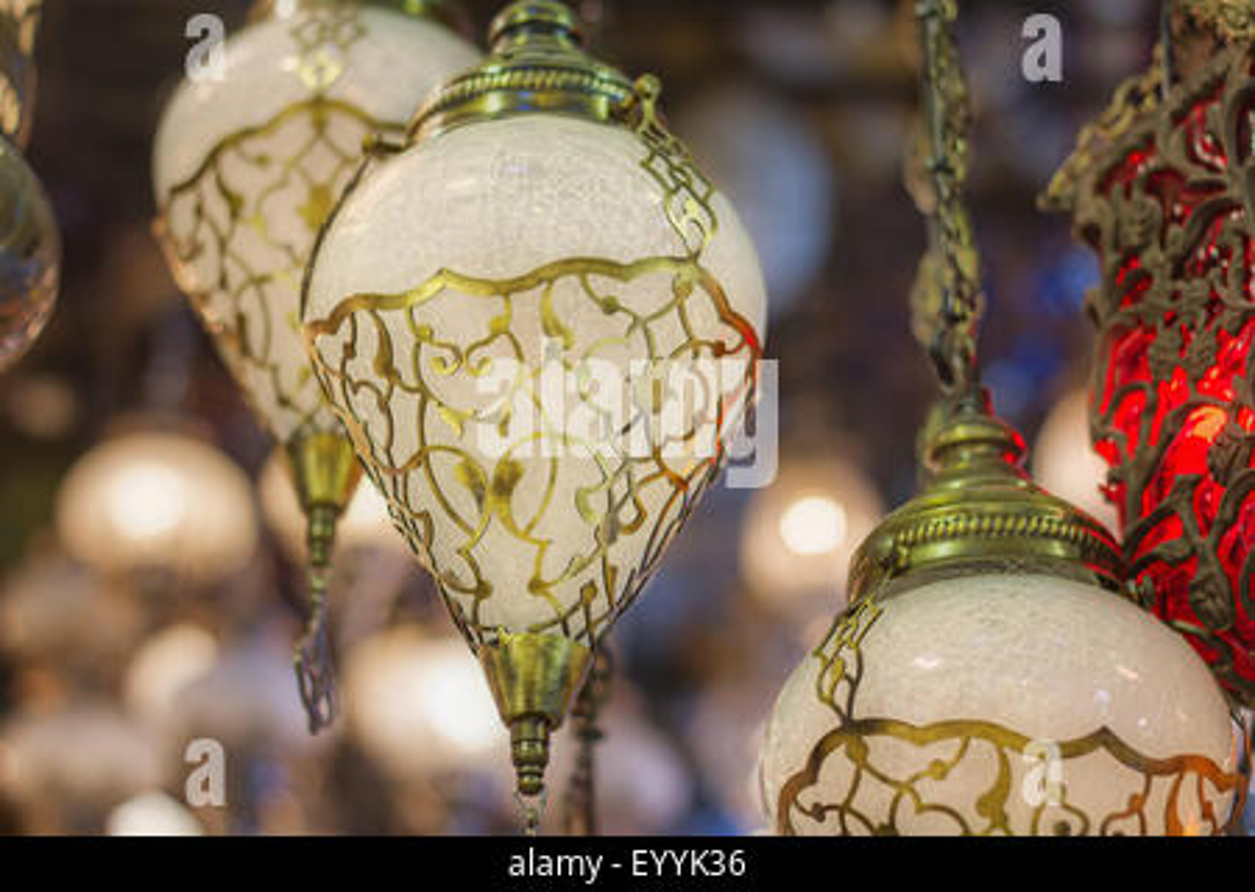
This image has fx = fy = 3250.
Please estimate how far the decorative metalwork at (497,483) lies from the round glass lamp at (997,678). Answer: Roughly 0.185 m in a straight line.
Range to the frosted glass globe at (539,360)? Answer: The frosted glass globe at (539,360) sits about 1.110 m away.
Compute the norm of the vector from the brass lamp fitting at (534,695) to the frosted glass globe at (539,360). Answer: approx 0.122 m
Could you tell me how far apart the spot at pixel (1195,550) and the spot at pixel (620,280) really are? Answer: I get 0.257 m.
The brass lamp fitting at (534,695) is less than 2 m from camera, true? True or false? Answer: True
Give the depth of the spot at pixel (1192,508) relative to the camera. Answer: Depth: 1.228 m.
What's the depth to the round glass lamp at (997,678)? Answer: Estimated at 1.086 m.
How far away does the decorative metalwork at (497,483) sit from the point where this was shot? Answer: That's 1.127 m.
